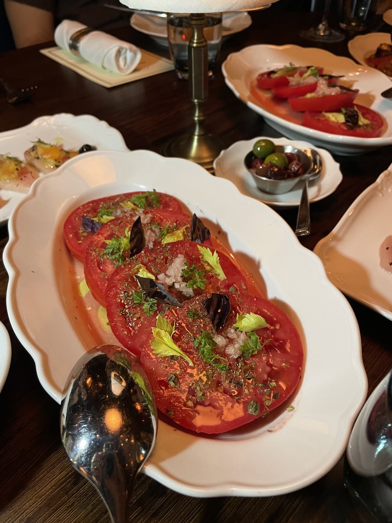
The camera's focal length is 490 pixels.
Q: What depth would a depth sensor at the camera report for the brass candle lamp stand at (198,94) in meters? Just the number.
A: 0.52
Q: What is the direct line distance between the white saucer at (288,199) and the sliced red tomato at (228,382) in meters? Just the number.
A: 0.23
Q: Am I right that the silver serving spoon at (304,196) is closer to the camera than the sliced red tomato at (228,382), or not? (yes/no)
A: No
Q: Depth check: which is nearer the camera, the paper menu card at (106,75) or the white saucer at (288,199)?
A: white saucer
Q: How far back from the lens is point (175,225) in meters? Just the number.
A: 0.43
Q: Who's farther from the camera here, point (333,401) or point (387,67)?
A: point (387,67)
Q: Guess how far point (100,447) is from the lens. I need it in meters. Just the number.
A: 0.30
